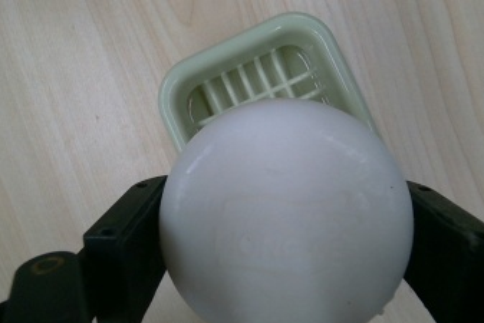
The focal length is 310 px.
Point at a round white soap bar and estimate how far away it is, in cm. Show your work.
Pixel: (286, 207)
Edges: (160, 221), (411, 221)
Apparent size = 411 − 160 = 251 px
True size ≈ 5.7 cm
Distance from the camera = focal length × true size ÷ apparent size = 310 × 5.7 ÷ 251 = 7.0 cm
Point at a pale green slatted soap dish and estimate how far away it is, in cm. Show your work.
Pixel: (279, 61)
Edges: (161, 88), (349, 71)
Apparent size = √((349 − 161)² + (88 − 71)²) = 189 px
True size ≈ 8.3 cm
Distance from the camera = focal length × true size ÷ apparent size = 310 × 8.3 ÷ 189 = 13.6 cm
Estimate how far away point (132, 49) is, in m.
0.17
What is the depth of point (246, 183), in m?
0.07
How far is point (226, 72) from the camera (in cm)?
14.6
